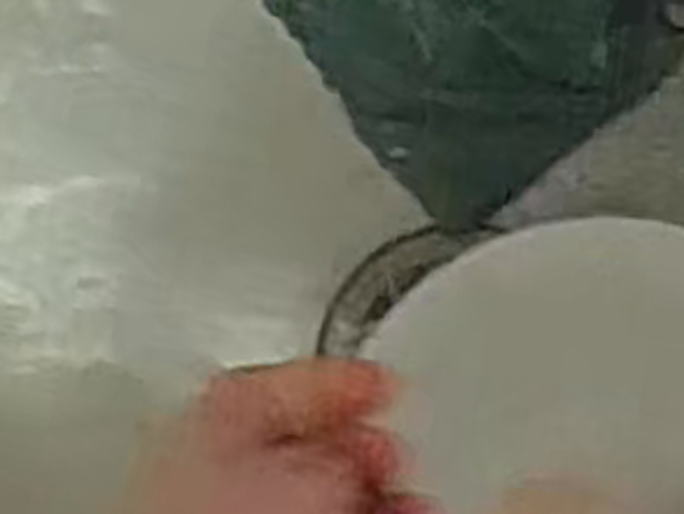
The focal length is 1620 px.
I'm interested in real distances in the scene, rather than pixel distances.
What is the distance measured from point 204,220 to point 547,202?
131 millimetres

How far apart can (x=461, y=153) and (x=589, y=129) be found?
0.049 metres

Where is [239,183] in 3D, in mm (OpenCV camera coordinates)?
(-39, -28, 620)

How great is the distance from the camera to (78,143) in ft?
2.052

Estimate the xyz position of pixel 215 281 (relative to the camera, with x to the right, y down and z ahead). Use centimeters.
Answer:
(-4.7, 0.9, 62.1)

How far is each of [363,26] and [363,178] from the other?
0.057m

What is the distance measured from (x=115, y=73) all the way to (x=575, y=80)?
0.175 m

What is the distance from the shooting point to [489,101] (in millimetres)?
598

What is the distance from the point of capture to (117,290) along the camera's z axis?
0.625 meters

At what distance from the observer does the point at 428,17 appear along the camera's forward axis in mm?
599

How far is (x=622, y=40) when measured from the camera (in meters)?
0.592

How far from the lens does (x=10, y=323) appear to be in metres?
0.624

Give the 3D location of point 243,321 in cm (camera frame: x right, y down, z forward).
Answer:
(-3.7, 2.4, 61.8)

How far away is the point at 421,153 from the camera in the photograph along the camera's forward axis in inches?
23.84

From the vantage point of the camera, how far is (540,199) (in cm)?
60.4

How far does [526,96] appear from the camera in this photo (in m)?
0.596

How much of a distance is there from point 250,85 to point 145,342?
0.105m

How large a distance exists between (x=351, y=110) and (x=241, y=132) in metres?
0.044
